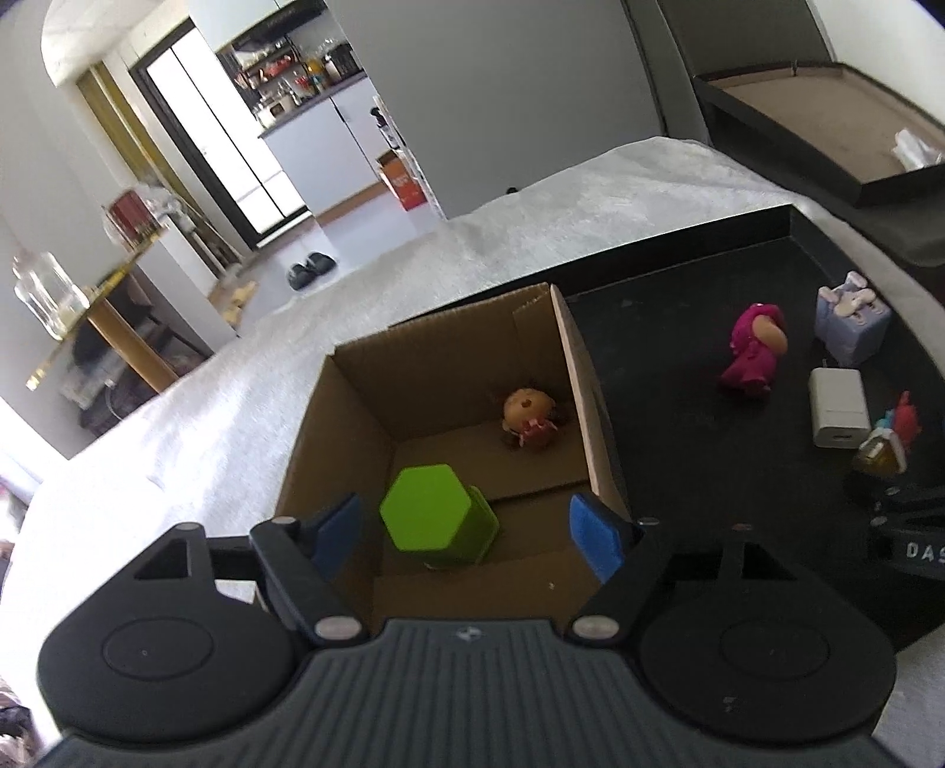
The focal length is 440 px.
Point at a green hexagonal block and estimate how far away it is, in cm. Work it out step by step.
Pixel: (434, 517)
Edges: (416, 557), (461, 482)
Size in the image = √((461 - 416)² + (557 - 482)²) = 87 px
Physical size ≈ 4.4 cm
Distance = focal length × physical size / size in the image = 440 × 4.4 / 87 = 22.3 cm
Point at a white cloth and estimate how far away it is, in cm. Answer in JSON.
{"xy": [195, 413], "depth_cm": 55.3}
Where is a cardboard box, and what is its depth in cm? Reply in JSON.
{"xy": [349, 426], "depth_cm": 27.0}
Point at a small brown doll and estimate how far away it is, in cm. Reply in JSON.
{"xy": [528, 416], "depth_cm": 25.6}
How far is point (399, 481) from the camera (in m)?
0.226
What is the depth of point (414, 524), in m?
0.210
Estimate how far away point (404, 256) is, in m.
0.566
